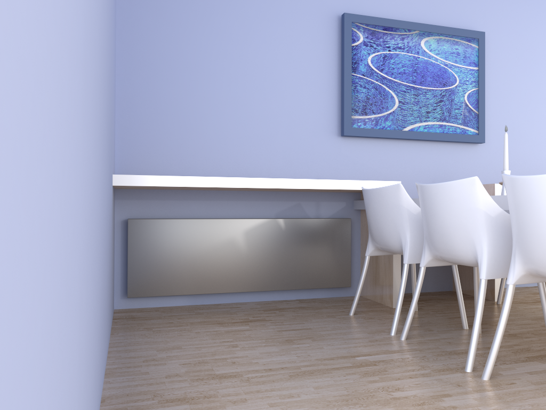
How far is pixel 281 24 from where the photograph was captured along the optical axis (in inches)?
134

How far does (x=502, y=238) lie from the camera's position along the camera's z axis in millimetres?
1986

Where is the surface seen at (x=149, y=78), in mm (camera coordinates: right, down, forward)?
(-818, -839, 3132)

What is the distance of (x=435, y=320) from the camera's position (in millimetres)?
2783

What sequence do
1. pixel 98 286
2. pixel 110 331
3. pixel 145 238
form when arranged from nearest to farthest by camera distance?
1. pixel 98 286
2. pixel 110 331
3. pixel 145 238

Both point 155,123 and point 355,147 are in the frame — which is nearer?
point 155,123

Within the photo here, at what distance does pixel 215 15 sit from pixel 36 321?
10.3 ft

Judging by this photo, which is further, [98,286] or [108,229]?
[108,229]

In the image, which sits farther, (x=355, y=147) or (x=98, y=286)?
(x=355, y=147)

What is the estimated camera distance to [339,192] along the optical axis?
353 centimetres

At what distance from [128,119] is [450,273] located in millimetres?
2716

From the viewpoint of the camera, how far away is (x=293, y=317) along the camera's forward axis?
9.31 ft

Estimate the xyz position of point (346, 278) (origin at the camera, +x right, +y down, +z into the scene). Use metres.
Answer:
(0.54, 0.54, 3.45)

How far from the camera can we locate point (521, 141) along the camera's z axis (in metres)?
4.03

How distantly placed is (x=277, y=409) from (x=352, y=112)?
7.99ft

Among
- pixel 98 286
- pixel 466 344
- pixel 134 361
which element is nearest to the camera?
pixel 98 286

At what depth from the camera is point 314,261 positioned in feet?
11.1

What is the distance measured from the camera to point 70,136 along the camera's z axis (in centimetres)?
72

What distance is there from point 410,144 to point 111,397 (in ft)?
9.46

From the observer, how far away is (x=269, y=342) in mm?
2312

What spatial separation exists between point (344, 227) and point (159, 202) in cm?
132

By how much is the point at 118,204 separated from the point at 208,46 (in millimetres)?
1234

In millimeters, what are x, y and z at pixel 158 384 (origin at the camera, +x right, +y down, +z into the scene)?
(-426, 665, 1753)
